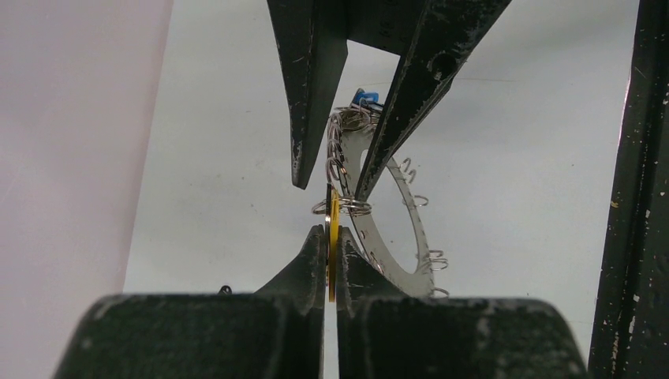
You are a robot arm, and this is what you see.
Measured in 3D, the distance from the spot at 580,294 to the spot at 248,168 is 439 millimetres.
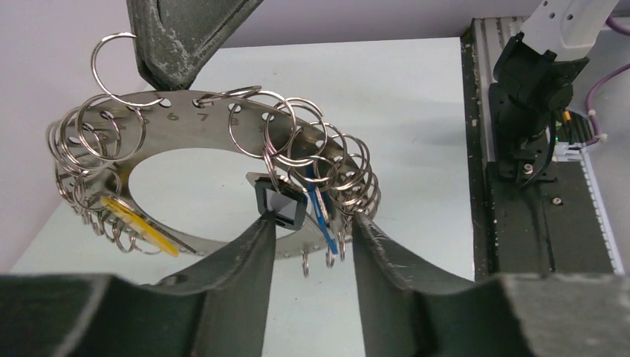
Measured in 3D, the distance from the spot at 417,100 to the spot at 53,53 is 658 millimetres.
